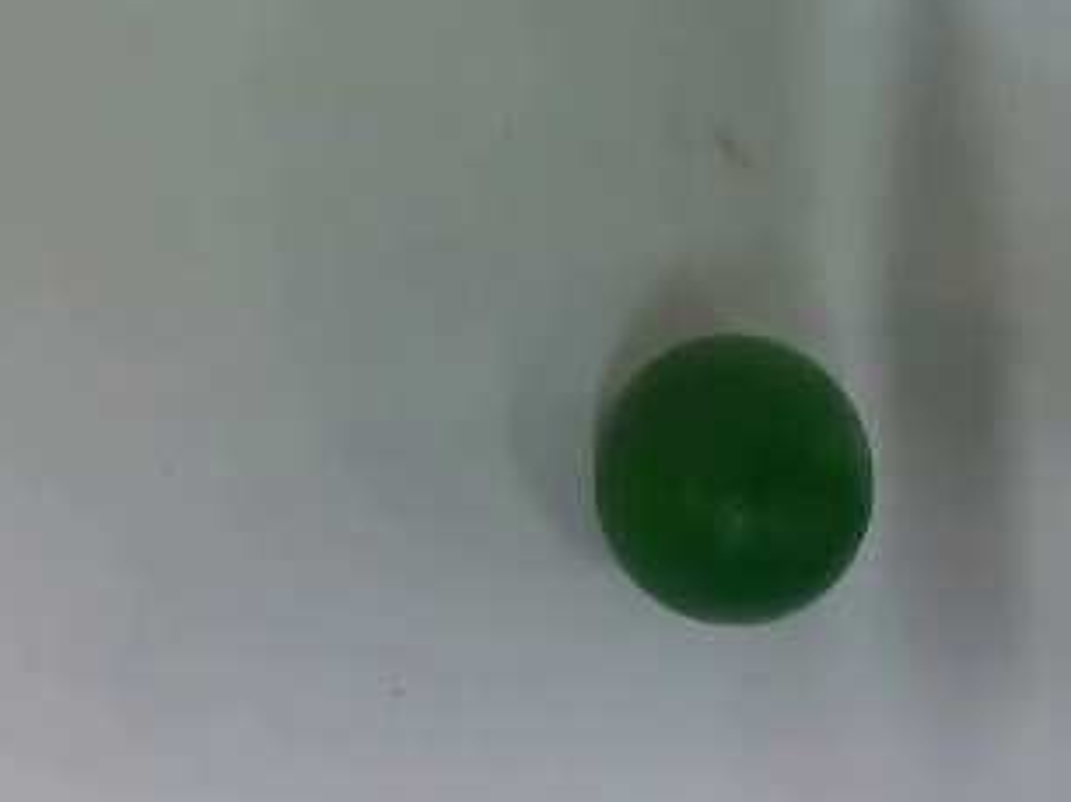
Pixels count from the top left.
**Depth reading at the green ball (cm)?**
32.2cm.

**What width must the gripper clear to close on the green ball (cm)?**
4.3cm.

